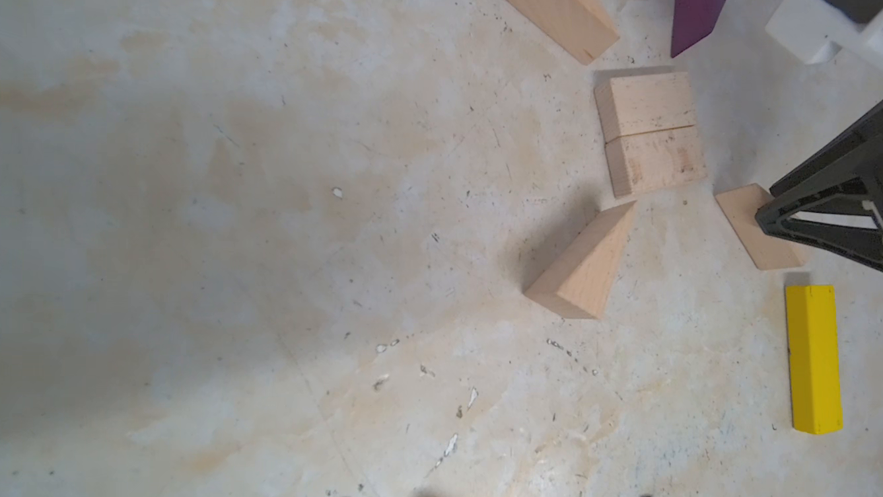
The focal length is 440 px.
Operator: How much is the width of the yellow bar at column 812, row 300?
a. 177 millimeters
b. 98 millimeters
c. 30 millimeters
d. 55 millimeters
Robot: c
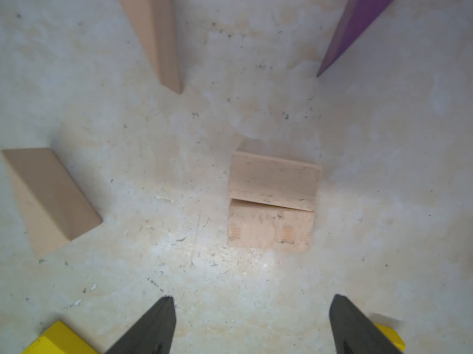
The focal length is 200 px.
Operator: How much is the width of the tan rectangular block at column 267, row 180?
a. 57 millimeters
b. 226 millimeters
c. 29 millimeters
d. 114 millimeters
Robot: c
